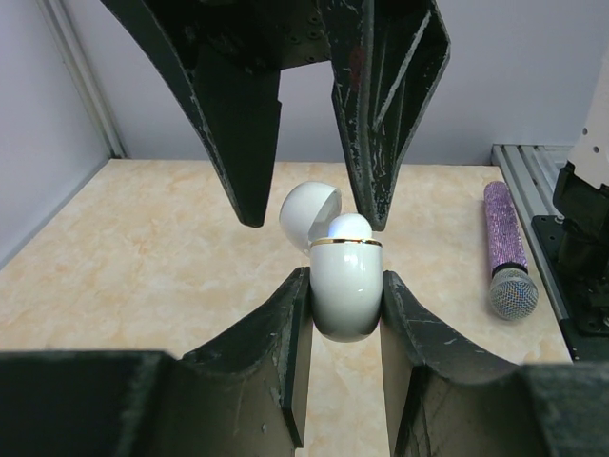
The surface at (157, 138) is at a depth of 0.834 m.
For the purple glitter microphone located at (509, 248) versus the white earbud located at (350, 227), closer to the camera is the white earbud.
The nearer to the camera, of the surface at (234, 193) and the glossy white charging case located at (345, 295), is the glossy white charging case located at (345, 295).
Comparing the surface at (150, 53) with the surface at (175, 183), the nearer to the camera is the surface at (150, 53).
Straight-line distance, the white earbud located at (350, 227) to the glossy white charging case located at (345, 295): 0.021 m.
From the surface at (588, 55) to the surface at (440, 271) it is 0.441 m.
